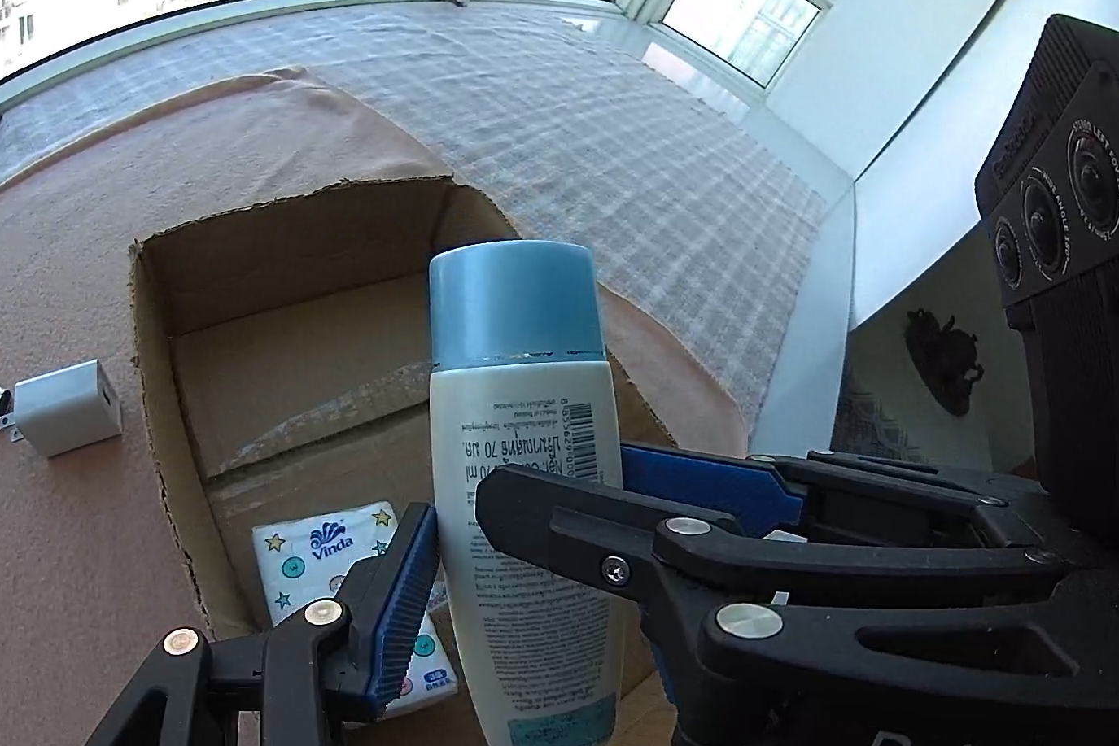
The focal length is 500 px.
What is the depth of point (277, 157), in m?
0.30
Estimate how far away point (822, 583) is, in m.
0.06
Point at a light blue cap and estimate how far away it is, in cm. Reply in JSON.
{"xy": [505, 301], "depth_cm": 11.4}
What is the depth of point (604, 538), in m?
0.08
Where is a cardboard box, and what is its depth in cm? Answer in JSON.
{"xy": [279, 323], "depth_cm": 22.5}
